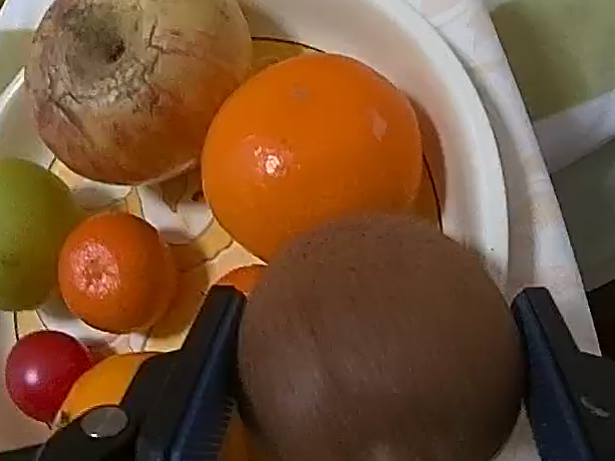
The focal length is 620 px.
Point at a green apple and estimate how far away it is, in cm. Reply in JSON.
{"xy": [8, 216], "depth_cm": 16.3}
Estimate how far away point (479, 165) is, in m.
0.15
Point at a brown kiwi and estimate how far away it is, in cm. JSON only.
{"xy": [381, 352], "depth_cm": 9.0}
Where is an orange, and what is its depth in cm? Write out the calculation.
Pixel: (314, 139)
Edges: (203, 184), (415, 112)
Size in the image = sqrt((415 - 203)^2 + (184 - 112)^2) = 224 px
Real size ≈ 5.8 cm
Depth = focal length * real size / size in the image = 620 * 5.8 / 224 = 16.1 cm
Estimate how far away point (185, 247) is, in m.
0.19
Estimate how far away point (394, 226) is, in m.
0.11
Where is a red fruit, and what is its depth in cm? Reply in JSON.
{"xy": [47, 362], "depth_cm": 16.2}
